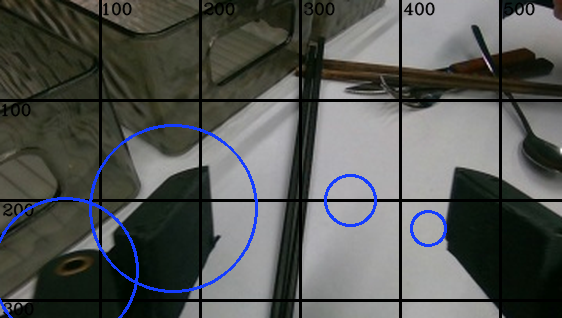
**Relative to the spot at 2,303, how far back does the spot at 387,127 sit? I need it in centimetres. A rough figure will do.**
Taking the spot at 2,303 as the reference, the spot at 387,127 is farther away by 9 cm.

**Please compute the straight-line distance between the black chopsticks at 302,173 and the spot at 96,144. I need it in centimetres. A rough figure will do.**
Taking depth into account, the black chopsticks at 302,173 and the spot at 96,144 are 11 cm apart.

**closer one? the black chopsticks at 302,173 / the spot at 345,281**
In the depth comparison of the black chopsticks at 302,173 and the spot at 345,281, the closer one is the spot at 345,281.

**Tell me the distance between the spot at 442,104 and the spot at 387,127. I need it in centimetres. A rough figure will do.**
The segment joining the spot at 442,104 and the spot at 387,127 has a length of 6 cm.

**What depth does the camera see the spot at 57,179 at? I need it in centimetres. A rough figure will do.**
The range from the camera to the spot at 57,179 is 14 cm.

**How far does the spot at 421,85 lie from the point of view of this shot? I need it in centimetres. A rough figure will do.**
From where the picture was taken, the spot at 421,85 is about 27 cm away.

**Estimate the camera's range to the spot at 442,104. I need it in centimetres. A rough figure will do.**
The distance between the lens and the spot at 442,104 is 26 cm.

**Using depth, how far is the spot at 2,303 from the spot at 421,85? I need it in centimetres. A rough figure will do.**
The vector from the spot at 2,303 to the spot at 421,85 has a length of 28 cm.

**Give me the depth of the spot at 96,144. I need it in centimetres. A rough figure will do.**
The range from the camera to the spot at 96,144 is 14 cm.

